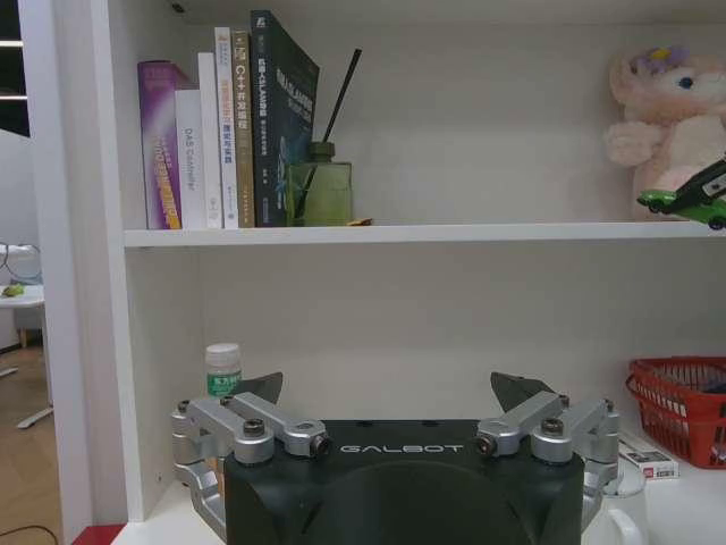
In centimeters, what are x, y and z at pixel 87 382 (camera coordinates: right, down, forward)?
(-46.6, 17.3, 74.6)

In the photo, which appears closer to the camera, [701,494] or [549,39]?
[701,494]

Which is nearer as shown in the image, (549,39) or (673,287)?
(549,39)

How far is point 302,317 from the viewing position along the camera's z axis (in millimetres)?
739

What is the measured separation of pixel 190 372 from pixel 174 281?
0.491 ft

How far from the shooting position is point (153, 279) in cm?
56.1

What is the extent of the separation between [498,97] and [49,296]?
2.604ft

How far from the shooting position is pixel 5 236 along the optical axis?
3.667 m

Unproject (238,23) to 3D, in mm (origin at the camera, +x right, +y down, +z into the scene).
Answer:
(-192, -387, 673)

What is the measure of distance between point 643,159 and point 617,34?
23.4 centimetres

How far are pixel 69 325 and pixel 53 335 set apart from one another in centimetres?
3.7

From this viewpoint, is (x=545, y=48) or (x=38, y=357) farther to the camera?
(x=38, y=357)

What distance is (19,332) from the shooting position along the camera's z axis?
4.133 metres

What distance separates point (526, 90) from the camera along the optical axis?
71.4 centimetres

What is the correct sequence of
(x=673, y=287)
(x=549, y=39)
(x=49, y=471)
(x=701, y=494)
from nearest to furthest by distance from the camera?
(x=701, y=494) → (x=549, y=39) → (x=673, y=287) → (x=49, y=471)

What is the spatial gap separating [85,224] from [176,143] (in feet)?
0.992

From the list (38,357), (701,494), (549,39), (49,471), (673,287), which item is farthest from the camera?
(38,357)

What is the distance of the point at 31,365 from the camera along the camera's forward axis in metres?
3.637

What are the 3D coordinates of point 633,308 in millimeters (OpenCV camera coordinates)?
(454, 50, 754)

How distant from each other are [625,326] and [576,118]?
0.356m

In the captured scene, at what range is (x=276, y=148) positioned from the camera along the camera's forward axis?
55.1 cm

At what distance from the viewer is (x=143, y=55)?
54.1 cm

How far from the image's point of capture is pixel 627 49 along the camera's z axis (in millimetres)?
700
